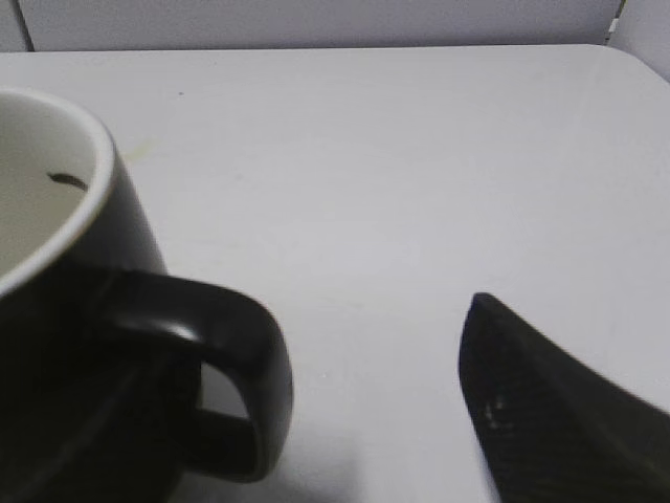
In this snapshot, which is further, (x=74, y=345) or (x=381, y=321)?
(x=381, y=321)

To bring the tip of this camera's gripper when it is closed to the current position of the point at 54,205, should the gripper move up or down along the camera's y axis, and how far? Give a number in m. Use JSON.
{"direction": "up", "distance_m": 0.032}

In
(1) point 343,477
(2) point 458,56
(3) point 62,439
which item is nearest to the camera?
(3) point 62,439

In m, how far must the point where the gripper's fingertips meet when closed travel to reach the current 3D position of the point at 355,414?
0.039

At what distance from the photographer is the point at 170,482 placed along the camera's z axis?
10.5 centimetres

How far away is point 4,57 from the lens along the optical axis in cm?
30.9

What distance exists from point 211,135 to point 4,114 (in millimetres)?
145

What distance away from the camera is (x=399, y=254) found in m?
0.197

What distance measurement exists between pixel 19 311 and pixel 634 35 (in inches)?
15.55

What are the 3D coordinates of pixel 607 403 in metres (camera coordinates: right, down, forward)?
(0.040, 0.026, 0.077)

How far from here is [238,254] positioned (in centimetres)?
19.4

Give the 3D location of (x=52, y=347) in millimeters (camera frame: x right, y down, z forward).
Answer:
(-43, 17, 78)

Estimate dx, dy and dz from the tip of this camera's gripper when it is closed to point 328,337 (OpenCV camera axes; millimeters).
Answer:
(-2, 9, 47)

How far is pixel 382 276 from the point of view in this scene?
0.618ft

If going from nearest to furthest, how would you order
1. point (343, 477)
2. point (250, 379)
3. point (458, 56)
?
point (250, 379)
point (343, 477)
point (458, 56)

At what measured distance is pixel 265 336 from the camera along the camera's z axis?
9.3cm

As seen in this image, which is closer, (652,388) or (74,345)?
(74,345)

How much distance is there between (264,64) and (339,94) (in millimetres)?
58

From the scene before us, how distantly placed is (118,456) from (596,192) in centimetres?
21.6

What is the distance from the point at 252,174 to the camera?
0.230 metres

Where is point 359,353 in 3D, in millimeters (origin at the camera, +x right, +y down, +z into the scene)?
(7, 39, 164)

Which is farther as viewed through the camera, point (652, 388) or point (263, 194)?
point (263, 194)

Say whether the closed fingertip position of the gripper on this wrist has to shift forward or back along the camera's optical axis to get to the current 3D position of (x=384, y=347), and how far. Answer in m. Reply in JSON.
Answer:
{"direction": "forward", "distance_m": 0.045}

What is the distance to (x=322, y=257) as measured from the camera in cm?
19.4

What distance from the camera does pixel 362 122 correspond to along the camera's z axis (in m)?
0.266

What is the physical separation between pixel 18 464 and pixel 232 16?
312 mm

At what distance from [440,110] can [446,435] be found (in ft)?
0.593
